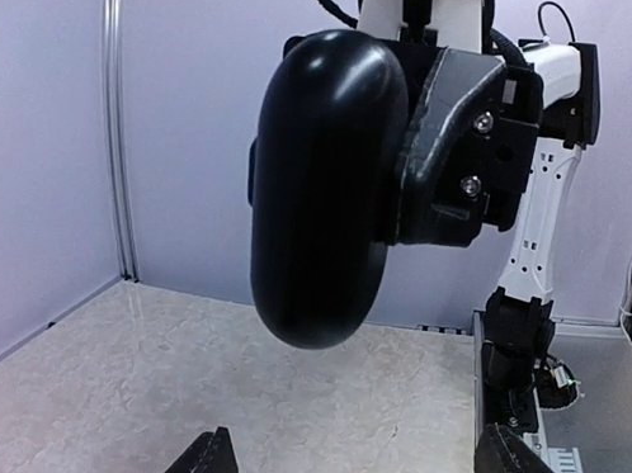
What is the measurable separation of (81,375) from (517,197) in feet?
2.09

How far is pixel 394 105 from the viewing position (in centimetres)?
8.1

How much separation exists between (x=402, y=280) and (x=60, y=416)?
0.60m

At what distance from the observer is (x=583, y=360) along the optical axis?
1.960 ft

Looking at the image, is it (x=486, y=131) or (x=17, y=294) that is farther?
(x=17, y=294)

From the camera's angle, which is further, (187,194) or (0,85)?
(187,194)

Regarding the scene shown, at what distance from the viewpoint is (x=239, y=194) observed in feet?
2.72

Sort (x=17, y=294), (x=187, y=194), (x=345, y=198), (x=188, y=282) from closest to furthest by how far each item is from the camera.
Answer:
1. (x=345, y=198)
2. (x=17, y=294)
3. (x=187, y=194)
4. (x=188, y=282)

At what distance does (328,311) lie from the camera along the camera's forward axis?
89 mm

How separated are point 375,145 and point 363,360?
600mm

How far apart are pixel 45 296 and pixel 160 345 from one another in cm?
27.3

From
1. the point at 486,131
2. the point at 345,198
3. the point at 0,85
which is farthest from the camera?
the point at 0,85

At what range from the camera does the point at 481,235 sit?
0.72 meters

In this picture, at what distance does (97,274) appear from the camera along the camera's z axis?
2.851 ft

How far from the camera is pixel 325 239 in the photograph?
0.08m

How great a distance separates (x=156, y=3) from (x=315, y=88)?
859 mm

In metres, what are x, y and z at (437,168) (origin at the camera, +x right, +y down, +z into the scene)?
(0.026, -0.015, 0.092)

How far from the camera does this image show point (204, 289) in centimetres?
92.8

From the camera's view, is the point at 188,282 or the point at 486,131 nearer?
the point at 486,131

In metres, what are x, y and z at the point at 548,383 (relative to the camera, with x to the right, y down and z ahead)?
(0.328, 0.212, 0.556)

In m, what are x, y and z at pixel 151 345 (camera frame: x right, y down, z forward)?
(-0.262, 0.172, 0.667)

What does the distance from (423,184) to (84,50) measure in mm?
879

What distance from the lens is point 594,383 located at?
21.28 inches
